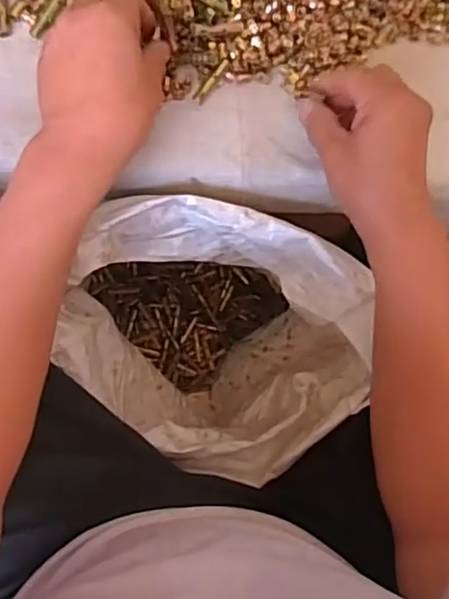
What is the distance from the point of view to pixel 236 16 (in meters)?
0.481

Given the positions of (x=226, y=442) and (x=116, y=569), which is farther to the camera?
(x=226, y=442)

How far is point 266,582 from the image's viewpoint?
0.349 metres

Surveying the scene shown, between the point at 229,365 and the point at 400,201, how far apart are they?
43.1cm

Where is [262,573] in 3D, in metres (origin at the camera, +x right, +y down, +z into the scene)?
(0.023, 0.166, 0.358)

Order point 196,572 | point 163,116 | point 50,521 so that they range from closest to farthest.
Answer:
point 196,572, point 50,521, point 163,116

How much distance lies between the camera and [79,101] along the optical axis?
38.9 cm

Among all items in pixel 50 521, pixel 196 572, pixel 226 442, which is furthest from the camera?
pixel 226 442

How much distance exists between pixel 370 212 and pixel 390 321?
0.264 ft

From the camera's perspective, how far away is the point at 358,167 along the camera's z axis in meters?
0.450

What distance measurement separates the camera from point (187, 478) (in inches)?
19.12

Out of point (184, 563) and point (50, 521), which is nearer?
point (184, 563)

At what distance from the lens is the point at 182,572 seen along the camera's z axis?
14.16 inches

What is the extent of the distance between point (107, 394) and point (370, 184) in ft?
0.945

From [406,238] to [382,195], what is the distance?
1.40 inches

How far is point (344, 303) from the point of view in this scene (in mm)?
514

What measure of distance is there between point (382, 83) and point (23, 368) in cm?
31.9

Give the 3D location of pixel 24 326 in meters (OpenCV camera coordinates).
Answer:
(-0.123, 0.017, 0.370)

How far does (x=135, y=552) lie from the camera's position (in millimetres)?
383

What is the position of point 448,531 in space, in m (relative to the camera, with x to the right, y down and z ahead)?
(0.149, 0.155, 0.397)

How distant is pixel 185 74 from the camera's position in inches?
19.42

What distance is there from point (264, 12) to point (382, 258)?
21.7 centimetres

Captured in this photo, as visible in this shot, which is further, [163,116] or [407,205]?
[163,116]
